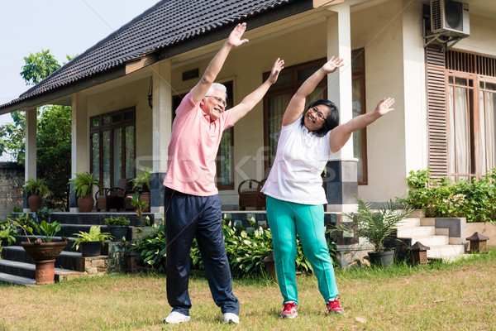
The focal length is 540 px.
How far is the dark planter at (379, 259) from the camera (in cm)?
610.9
